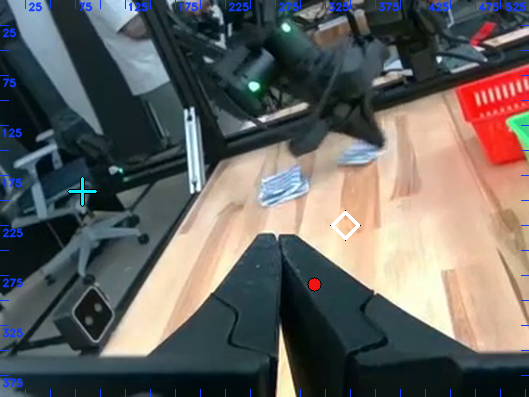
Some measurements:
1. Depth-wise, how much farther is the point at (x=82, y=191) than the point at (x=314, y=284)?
Approx. 265 centimeters.
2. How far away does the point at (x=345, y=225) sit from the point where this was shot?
Approx. 49 centimeters.
